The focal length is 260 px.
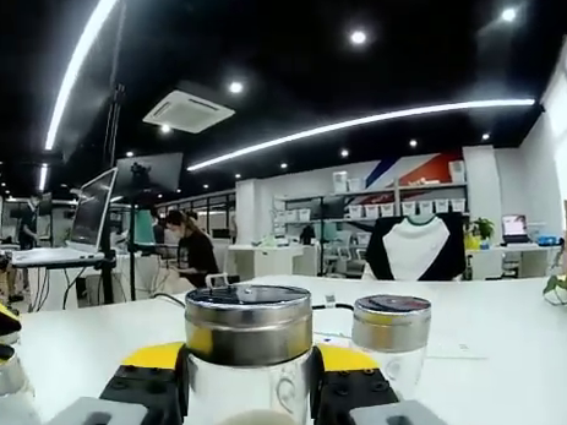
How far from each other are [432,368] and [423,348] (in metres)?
0.187

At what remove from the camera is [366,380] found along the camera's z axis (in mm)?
71

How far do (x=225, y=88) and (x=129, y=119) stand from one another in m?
1.599

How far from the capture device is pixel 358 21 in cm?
194.7

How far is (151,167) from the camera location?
1.844 m

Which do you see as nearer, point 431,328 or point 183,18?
point 431,328

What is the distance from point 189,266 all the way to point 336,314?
185.3 centimetres

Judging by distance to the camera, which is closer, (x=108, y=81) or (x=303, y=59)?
(x=108, y=81)

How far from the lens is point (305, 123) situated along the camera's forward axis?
423.9cm

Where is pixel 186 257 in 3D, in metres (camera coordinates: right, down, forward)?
(-0.840, 0.393, 2.118)

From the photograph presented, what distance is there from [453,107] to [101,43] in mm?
4139

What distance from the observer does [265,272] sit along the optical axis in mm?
3533

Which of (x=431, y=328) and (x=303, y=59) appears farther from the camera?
(x=303, y=59)

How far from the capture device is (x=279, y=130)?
14.726 ft

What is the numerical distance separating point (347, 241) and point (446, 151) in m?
2.790

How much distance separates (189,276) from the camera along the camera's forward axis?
80.20 inches

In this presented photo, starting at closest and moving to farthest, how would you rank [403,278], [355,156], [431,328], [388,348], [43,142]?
[388,348] < [431,328] < [403,278] < [43,142] < [355,156]

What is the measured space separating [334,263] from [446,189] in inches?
102.38

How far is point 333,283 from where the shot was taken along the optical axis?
2.938 ft

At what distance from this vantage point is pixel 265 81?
2982mm

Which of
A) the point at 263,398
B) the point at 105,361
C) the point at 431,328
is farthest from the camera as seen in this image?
the point at 431,328

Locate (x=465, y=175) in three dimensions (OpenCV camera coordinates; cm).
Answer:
(340.7, -72.9, 388.1)

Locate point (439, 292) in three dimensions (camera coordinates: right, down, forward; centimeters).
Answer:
(46.7, 22.1, 63.7)
